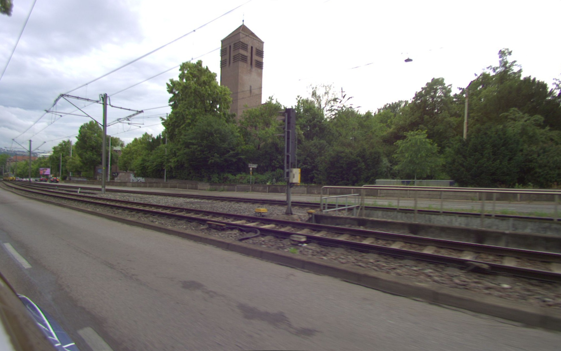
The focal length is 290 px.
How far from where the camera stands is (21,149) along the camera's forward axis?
47.7 m

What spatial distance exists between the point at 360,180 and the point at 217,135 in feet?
56.7

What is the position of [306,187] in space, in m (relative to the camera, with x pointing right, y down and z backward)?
(3.35, 1.36, -32.32)

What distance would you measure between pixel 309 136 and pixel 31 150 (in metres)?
46.1

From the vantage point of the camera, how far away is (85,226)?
9832mm

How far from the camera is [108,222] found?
34.2ft

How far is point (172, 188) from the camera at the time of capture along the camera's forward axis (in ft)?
126

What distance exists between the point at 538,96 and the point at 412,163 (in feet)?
48.2

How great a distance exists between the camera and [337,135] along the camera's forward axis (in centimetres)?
4604

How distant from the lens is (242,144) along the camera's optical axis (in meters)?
36.8

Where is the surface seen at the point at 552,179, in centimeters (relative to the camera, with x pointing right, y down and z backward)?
(1995, 37, -2101)

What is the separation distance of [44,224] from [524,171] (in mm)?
29993

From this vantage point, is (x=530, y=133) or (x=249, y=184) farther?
(x=249, y=184)

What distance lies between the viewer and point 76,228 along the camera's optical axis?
9.39 metres

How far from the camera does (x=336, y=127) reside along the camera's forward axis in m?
48.4

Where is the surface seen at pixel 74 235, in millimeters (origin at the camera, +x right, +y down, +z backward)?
(-5603, 1634, -8117)

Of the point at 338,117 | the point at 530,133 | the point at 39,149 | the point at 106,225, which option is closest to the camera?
the point at 106,225

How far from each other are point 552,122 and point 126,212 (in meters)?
37.9

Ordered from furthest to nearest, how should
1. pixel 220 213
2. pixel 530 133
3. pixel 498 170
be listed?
pixel 530 133 → pixel 498 170 → pixel 220 213

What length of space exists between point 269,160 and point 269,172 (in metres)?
1.60

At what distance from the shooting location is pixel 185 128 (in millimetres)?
37614

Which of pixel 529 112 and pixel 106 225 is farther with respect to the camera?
pixel 529 112

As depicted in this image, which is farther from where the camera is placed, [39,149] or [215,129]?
[39,149]
